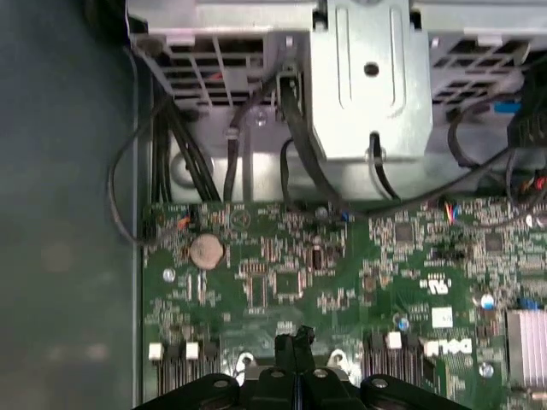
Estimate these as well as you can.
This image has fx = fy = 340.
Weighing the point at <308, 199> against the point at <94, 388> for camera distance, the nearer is the point at <94, 388>.
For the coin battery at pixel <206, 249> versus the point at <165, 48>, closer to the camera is the point at <165, 48>.
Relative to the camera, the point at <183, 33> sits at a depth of 0.138 meters.
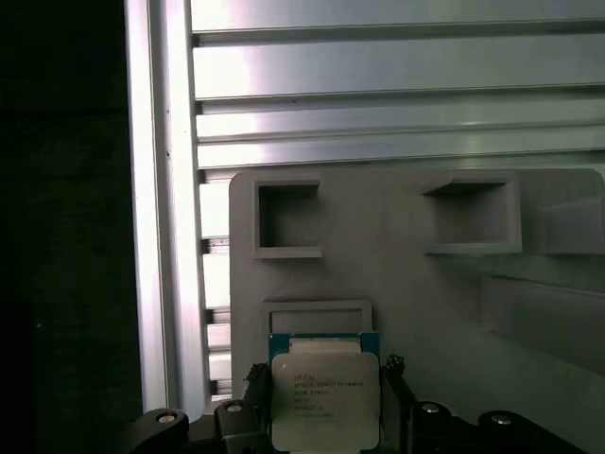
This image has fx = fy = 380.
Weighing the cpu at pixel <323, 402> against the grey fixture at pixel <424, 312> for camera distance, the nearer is the cpu.
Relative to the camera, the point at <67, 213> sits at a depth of 1.036 meters.
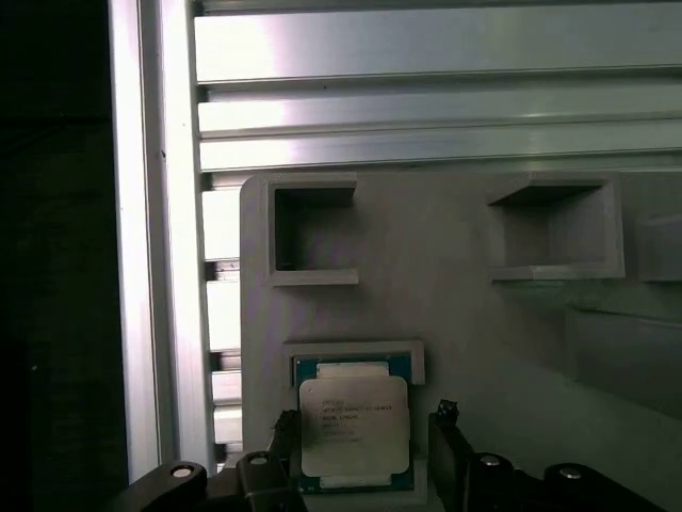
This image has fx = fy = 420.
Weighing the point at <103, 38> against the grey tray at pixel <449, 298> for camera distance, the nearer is the grey tray at pixel <449, 298>.
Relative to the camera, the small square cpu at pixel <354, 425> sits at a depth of 0.164 meters.
